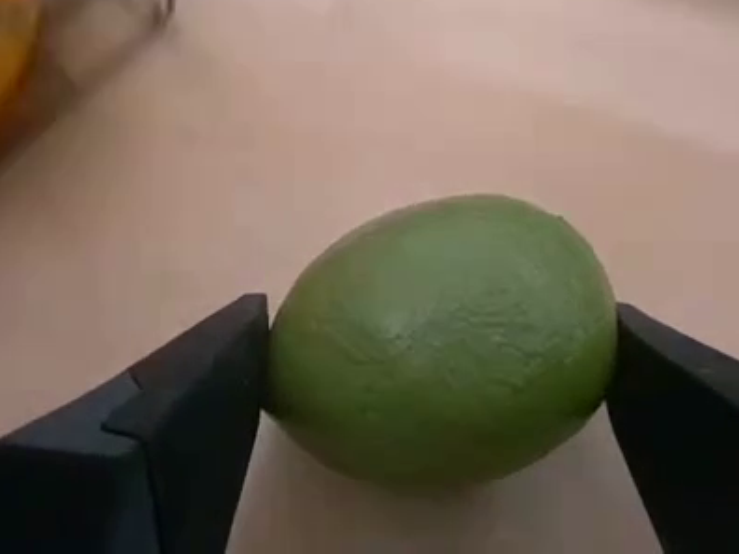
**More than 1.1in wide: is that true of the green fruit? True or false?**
True.

